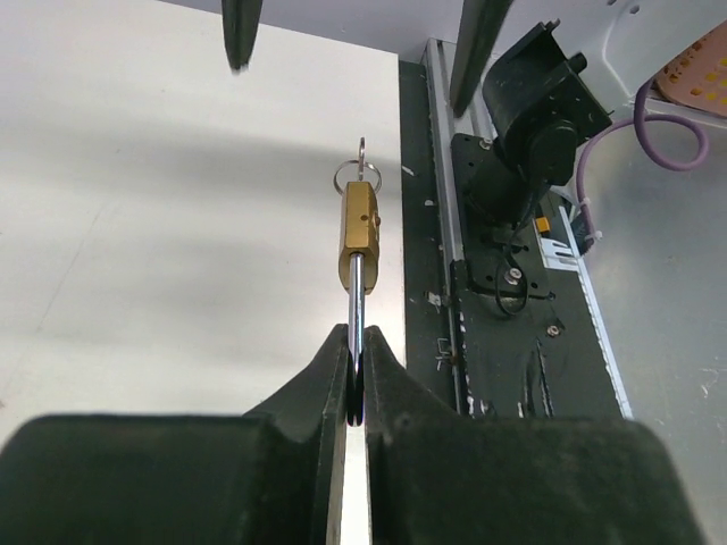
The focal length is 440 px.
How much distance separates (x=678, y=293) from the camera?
0.410 m

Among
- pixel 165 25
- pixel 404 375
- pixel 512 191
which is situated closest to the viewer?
pixel 404 375

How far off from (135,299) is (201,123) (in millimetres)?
195

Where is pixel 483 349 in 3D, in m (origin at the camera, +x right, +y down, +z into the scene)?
(0.088, 0.053, 0.332)

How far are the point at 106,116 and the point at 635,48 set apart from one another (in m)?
0.418

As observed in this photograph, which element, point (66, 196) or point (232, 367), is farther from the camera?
point (66, 196)

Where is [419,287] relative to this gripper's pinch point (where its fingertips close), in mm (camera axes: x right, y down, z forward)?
(49, -11, 228)

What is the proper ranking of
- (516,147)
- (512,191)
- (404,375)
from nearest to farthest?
(404,375) → (516,147) → (512,191)

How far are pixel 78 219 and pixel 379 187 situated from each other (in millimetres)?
244

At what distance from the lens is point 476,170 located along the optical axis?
40.4 cm

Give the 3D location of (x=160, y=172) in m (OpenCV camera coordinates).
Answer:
(-0.172, -0.089, 0.367)

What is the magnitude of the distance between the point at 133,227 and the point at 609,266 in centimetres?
41.4

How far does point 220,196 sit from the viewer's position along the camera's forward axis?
365 millimetres

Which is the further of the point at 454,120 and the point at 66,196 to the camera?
the point at 454,120

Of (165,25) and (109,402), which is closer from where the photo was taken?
(109,402)

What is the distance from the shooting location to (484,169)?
1.259 feet

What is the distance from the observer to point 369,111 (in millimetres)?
478

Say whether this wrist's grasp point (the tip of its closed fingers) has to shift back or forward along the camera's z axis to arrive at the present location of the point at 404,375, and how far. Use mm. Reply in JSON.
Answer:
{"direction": "back", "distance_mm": 49}

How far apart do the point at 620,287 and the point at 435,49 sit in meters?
0.395

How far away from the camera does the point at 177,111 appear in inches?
16.25

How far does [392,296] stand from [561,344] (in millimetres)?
138

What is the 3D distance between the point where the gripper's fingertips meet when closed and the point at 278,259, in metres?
0.205

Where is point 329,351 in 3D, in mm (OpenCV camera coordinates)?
(-10, 19, 117)

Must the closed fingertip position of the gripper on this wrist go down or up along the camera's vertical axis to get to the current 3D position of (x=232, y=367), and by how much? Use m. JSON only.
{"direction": "down", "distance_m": 0.039}

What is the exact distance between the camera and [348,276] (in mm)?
137

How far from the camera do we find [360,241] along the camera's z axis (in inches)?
5.16

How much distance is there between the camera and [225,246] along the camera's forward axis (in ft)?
1.109
